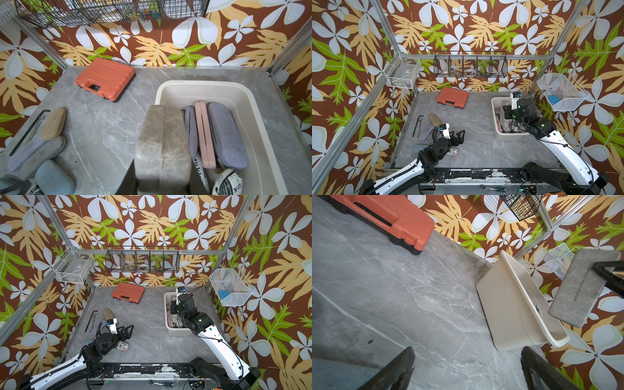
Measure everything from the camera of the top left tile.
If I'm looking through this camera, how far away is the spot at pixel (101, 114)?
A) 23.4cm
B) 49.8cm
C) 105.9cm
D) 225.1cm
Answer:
B
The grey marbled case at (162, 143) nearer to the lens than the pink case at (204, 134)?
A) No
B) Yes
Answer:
B
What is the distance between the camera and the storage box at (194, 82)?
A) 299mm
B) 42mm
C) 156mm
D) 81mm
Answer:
A
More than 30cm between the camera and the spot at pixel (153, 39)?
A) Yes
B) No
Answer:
A
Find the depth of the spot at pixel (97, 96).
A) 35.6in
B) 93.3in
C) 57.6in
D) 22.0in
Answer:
D
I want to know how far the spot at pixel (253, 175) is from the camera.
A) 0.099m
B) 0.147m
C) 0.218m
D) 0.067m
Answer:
C
